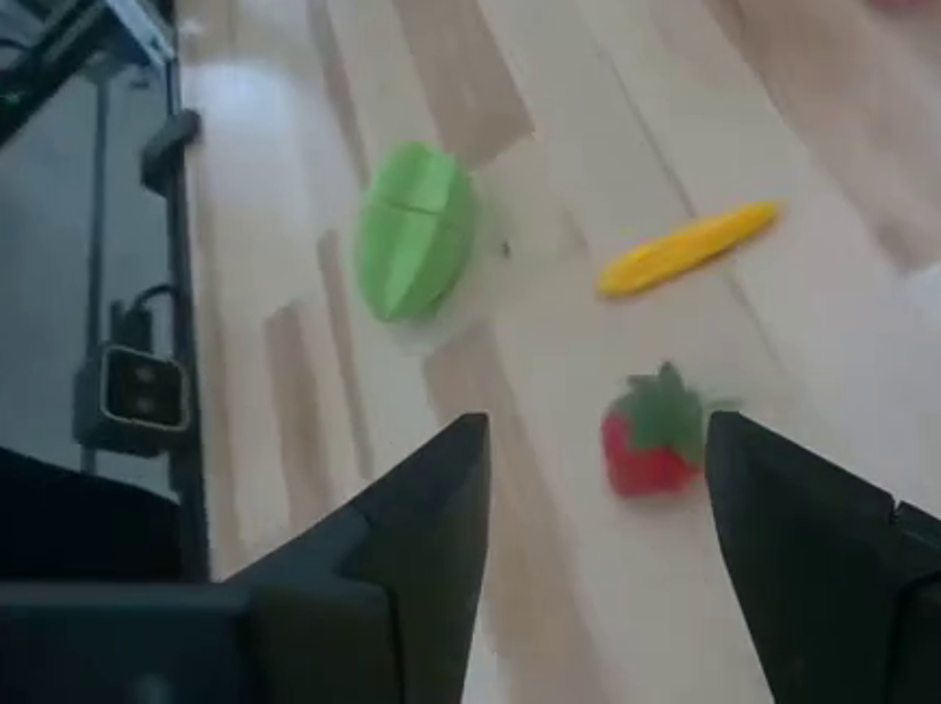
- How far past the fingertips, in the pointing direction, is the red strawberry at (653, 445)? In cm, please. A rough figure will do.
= 9
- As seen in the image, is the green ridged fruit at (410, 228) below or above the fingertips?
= above
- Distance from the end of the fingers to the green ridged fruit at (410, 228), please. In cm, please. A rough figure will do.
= 20
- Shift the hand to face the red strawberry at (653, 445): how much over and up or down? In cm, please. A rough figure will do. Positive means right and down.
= 2, 5
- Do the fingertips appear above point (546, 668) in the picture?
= yes
